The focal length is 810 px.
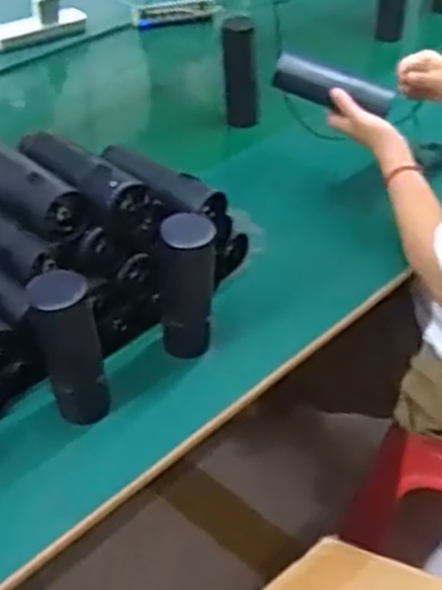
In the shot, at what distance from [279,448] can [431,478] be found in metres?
0.408

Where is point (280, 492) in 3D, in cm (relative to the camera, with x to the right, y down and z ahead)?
(11.7, 38.7, 158.6)

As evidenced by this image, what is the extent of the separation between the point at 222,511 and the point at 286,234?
2.334ft

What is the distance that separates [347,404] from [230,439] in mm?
243

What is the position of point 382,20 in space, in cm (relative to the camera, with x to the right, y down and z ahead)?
(32.2, -54.7, 162.8)

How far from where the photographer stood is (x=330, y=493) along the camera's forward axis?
1555 mm

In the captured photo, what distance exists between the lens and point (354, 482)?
153.6 centimetres

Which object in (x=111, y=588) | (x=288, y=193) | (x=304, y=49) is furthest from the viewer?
(x=304, y=49)

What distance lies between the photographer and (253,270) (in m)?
1.058

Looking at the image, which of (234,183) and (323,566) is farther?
(234,183)

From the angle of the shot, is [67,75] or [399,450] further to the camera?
[67,75]

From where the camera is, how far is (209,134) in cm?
184.1

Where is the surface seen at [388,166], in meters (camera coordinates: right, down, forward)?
(0.220, -0.169, 1.069)

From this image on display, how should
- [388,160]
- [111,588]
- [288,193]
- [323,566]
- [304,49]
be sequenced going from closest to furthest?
[323,566] → [388,160] → [288,193] → [111,588] → [304,49]

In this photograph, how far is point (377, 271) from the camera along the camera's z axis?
3.464 ft

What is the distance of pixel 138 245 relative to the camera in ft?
2.863

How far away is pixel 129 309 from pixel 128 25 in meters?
0.969

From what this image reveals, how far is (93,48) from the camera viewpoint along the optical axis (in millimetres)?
1662

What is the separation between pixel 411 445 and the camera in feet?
4.044

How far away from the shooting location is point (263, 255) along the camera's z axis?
1.090 m

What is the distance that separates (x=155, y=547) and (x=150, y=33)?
1030 mm

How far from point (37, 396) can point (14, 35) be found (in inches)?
38.26
